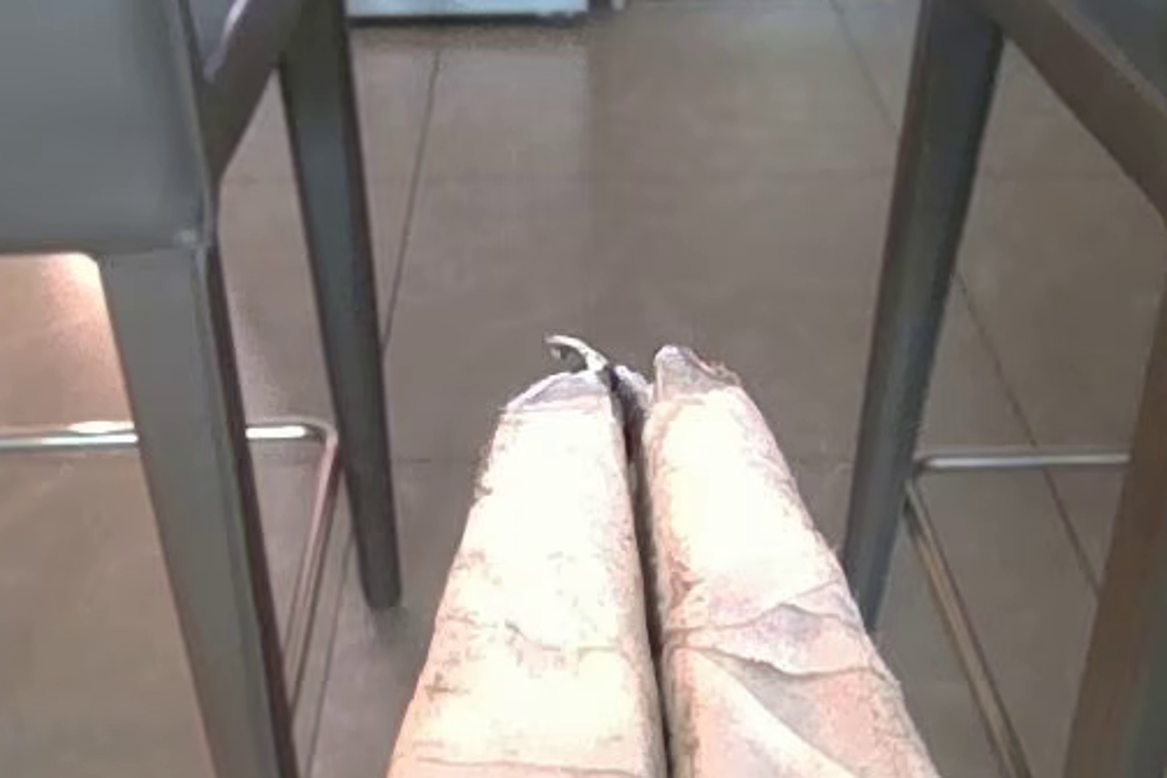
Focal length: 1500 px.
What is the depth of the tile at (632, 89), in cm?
209.0
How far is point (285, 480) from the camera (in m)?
1.362
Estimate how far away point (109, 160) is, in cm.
53.1
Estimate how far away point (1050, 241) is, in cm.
169.1
